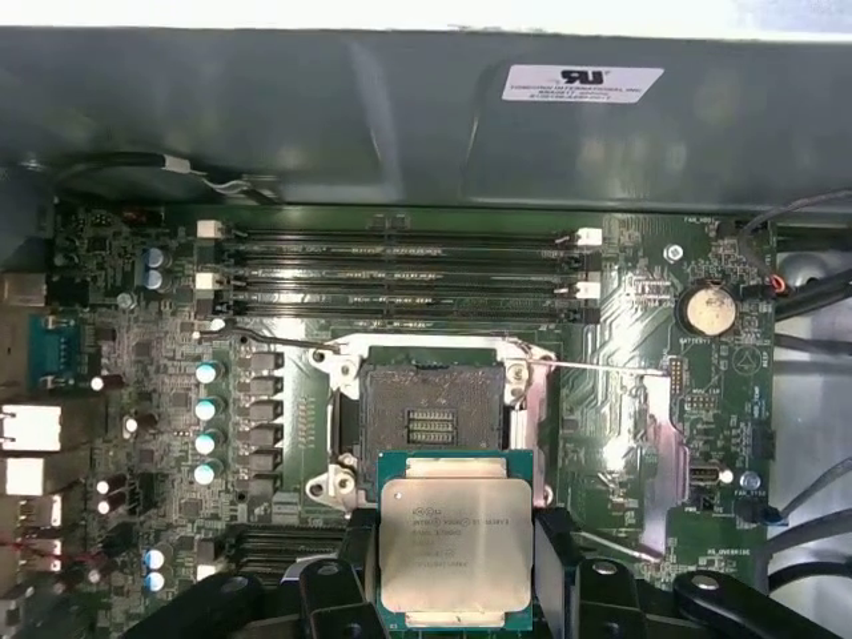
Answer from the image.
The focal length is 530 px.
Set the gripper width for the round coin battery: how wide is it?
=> 2.3 cm
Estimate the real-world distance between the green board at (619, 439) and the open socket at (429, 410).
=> 8.1 cm
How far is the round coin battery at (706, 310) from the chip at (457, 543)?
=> 14.1 cm
